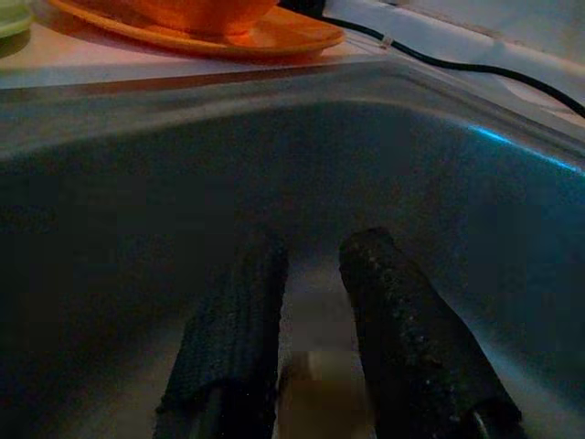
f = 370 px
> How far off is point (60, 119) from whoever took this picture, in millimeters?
149 mm
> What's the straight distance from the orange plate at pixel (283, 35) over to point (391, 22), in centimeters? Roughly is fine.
14 cm
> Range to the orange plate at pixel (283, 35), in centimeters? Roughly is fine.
28 cm
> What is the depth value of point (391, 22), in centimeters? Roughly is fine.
36 cm
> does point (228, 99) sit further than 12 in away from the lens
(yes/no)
No
